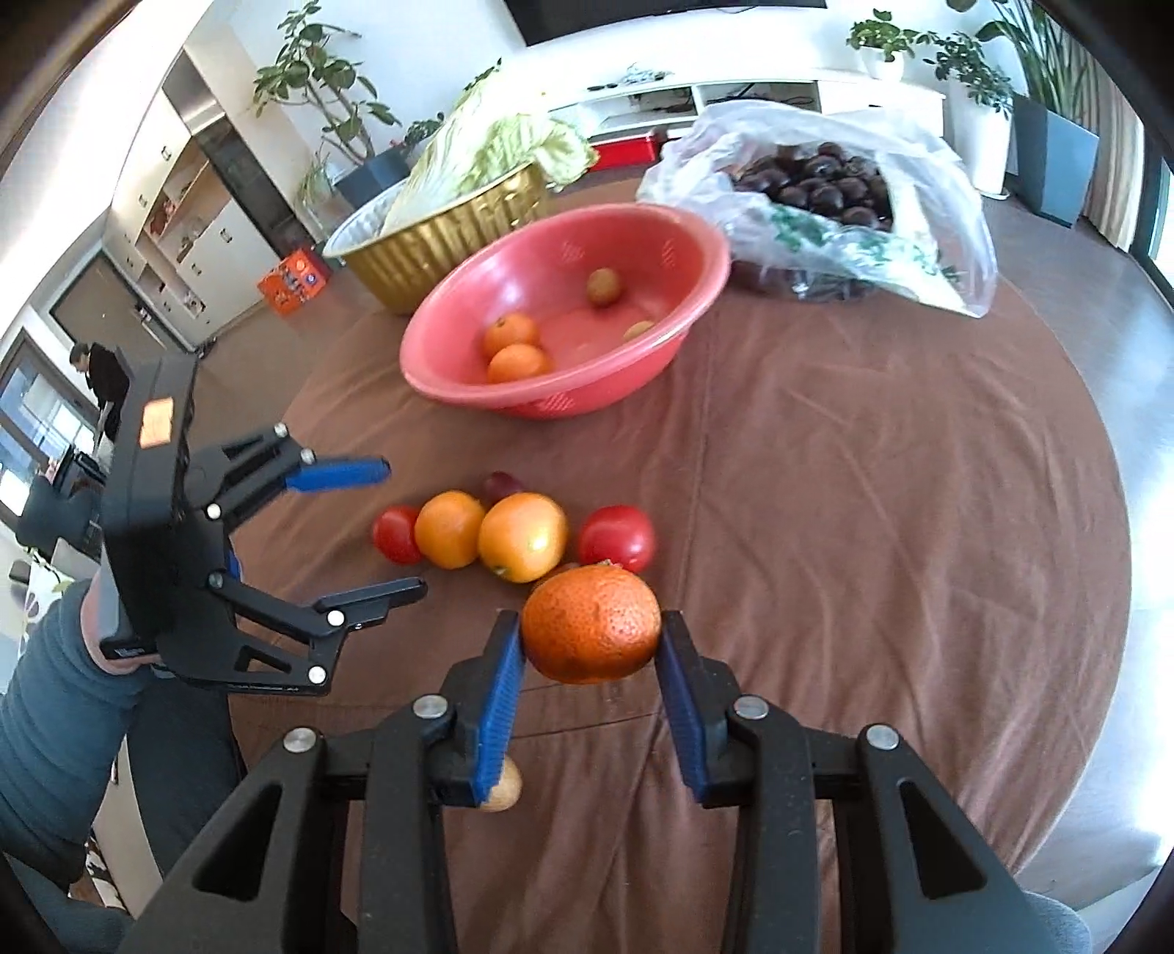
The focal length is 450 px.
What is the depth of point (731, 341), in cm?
24.0
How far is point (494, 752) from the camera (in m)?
0.075
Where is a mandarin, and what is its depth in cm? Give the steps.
Position in the image: (591, 624)
Endpoints: (522, 632), (660, 617)
Size in the image = sqrt((660 - 522)**2 + (632 - 617)**2) = 139 px
Real size ~ 3.6 cm
Depth = focal length * real size / size in the image = 450 * 3.6 / 139 = 11.7 cm
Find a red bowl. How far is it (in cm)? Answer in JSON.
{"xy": [661, 243], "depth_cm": 25.0}
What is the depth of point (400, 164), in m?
1.692
